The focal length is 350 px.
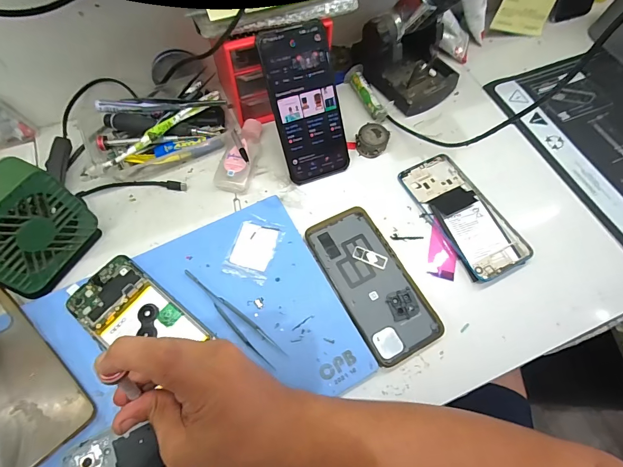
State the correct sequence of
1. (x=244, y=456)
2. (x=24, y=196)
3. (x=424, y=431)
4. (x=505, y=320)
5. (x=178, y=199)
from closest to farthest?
1. (x=244, y=456)
2. (x=424, y=431)
3. (x=24, y=196)
4. (x=505, y=320)
5. (x=178, y=199)

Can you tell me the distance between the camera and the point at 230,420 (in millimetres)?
225

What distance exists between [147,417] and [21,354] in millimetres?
159

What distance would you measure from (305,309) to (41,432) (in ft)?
0.804

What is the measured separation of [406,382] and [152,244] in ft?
0.993

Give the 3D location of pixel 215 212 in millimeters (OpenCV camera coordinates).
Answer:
(-113, -25, 416)

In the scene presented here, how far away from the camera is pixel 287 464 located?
0.246 meters

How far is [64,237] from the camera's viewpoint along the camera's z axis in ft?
1.168

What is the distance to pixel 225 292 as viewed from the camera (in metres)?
0.363

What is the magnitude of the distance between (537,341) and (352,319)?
0.620 ft

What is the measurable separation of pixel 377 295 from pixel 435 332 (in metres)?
0.068

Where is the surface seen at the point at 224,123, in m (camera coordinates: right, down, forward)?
(-0.111, -0.141, 0.453)

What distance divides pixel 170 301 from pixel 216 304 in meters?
0.045

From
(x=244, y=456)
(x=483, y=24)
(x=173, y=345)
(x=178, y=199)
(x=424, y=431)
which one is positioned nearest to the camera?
(x=173, y=345)

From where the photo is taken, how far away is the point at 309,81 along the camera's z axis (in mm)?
396

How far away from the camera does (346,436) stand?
257mm

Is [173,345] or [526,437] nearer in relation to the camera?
[173,345]

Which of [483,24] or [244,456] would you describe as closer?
[244,456]

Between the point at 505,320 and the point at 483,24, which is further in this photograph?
the point at 483,24

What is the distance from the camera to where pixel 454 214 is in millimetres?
419

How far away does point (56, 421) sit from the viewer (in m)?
0.301

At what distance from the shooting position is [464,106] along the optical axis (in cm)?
50.4

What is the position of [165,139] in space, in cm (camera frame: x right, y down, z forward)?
(-17.8, -11.4, 43.1)
